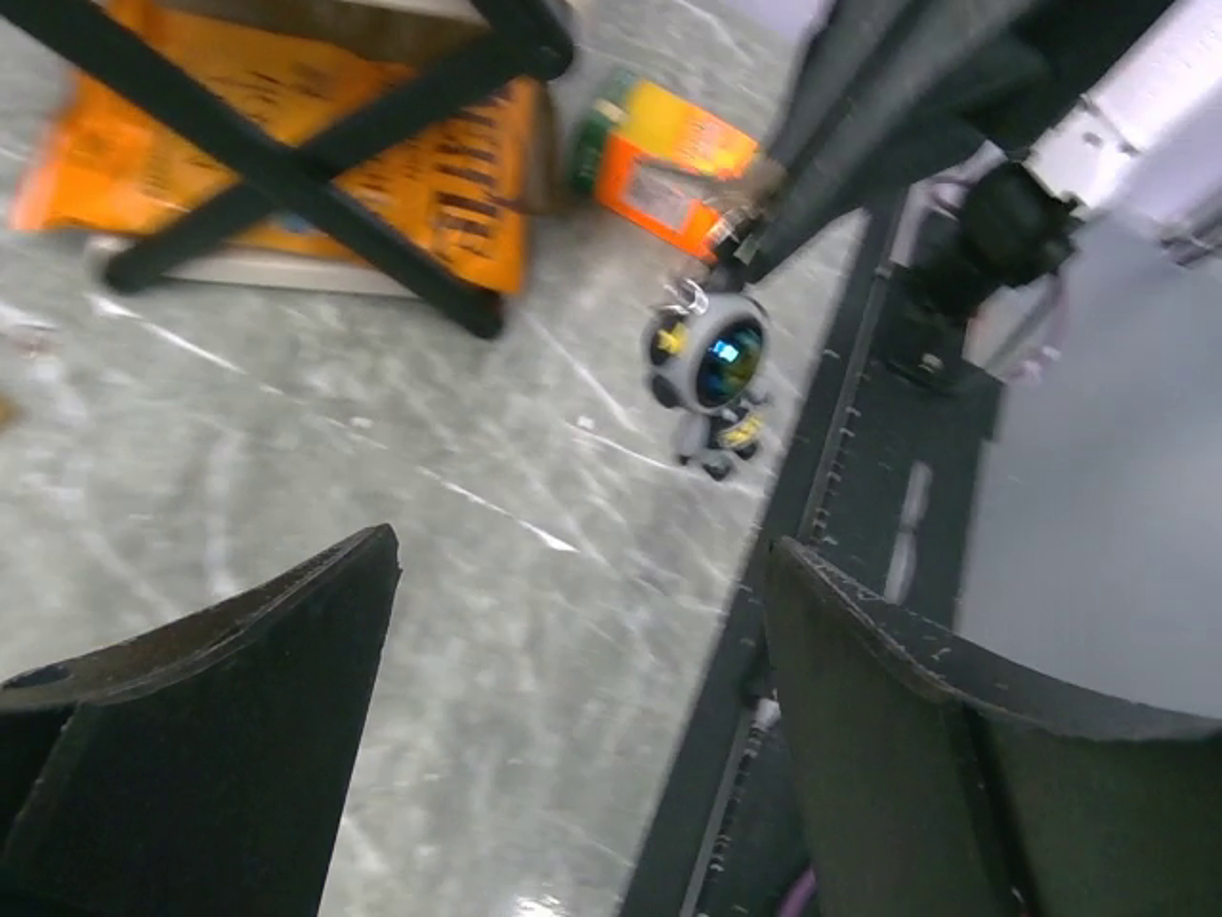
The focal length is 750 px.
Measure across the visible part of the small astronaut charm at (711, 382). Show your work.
Actual size ≈ 2.5 cm
Opposite edges: (648, 382), (760, 382)
Size in the image = 760 - 648 = 112 px
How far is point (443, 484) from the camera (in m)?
0.454
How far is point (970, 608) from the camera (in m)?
0.519
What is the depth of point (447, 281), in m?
0.449
